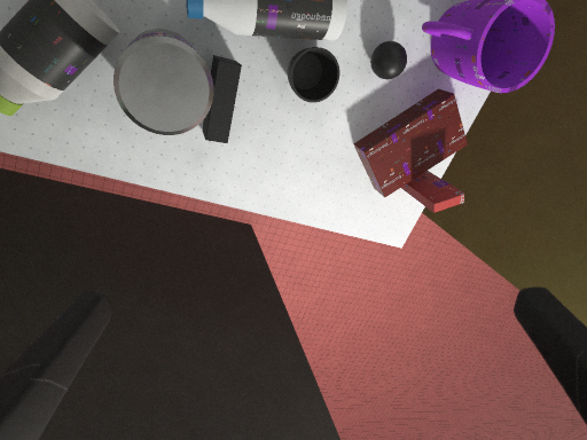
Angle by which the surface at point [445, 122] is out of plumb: 90°
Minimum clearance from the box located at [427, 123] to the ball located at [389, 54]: 6 cm
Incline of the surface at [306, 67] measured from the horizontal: 0°
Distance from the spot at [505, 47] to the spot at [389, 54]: 15 cm
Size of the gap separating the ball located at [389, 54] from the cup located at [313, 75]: 5 cm
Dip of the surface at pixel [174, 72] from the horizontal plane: 0°
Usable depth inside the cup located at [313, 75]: 3 cm
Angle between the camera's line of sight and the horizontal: 57°
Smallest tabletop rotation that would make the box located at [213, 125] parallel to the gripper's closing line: 73°
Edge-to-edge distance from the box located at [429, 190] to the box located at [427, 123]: 1 cm
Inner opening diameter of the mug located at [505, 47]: 8 cm
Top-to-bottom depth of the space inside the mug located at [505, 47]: 9 cm
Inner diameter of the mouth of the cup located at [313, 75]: 5 cm
